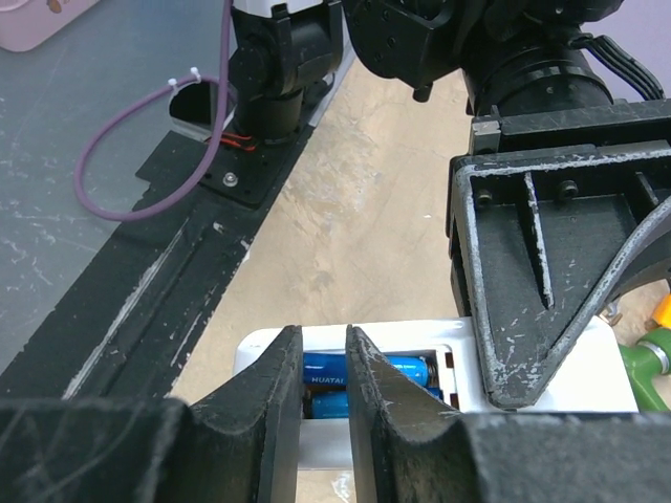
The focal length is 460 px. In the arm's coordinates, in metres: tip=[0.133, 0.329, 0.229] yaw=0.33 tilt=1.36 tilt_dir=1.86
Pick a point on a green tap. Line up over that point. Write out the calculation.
Green tap: at (661, 355)
Where the gripper would land: (319, 349)
Offset right in the image ≈ 0.329 m
Offset up in the image ≈ 0.074 m
Image right, in the arm's axes = (cos(yaw), sin(yaw)) = (cos(0.33), sin(0.33)) = (0.946, 0.324)
Image up, in the arm's axes = (-sin(yaw), cos(yaw)) = (-0.324, 0.946)
Move = offset right · image right + offset up · image up = 0.329 · (0.946, 0.324) + 0.074 · (-0.324, 0.946) = (0.287, 0.177) m
New position = tip + move = (0.133, 0.329) + (0.287, 0.177) = (0.420, 0.506) m
Distance to move = √(0.287² + 0.177²) = 0.337 m
Lined up before the move (within 0.02 m)? 0.337 ≥ 0.02, so no
